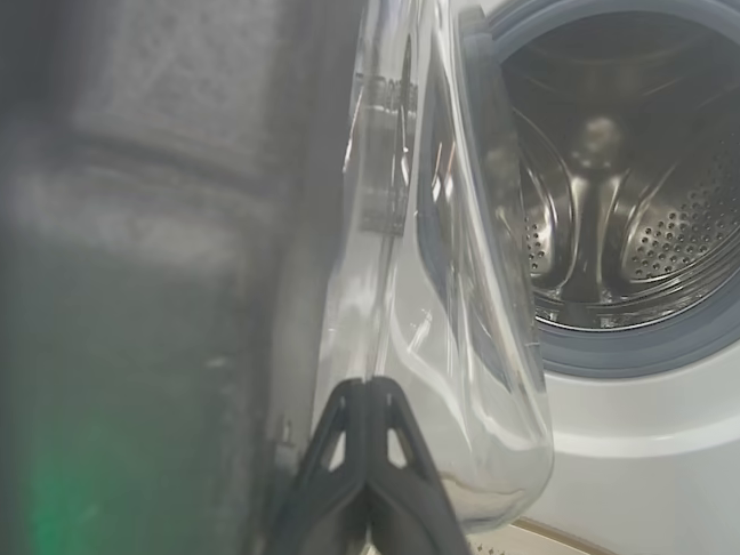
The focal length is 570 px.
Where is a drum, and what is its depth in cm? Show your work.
Pixel: (634, 202)
Endpoints: (639, 12), (671, 318)
Size in pixels = sqrt((671 - 639)^2 + (318 - 12)^2) = 308 px
Physical size ≈ 24.9 cm
Distance from the camera = focal length * physical size / size in pixels = 570 * 24.9 / 308 = 46.1 cm
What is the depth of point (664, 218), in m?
0.47
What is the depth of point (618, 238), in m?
0.49
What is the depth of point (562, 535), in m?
0.55
